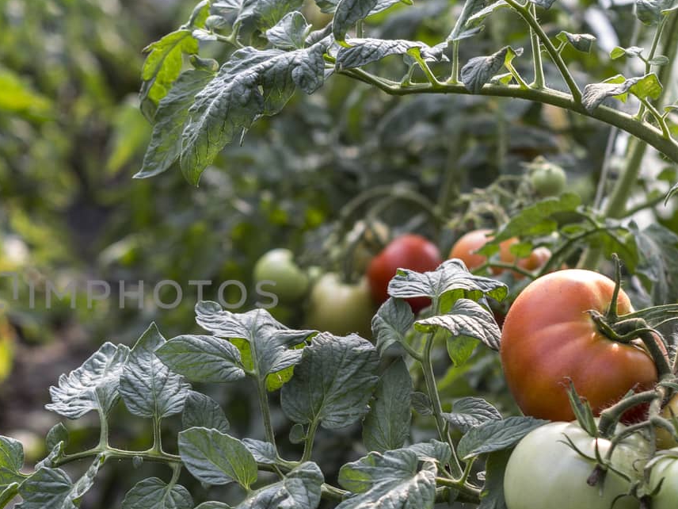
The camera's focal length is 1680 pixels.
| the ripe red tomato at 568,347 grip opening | 7.7cm |
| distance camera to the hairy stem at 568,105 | 87.3cm |
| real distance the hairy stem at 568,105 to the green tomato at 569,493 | 20.5cm |
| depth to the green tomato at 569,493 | 80.9cm |
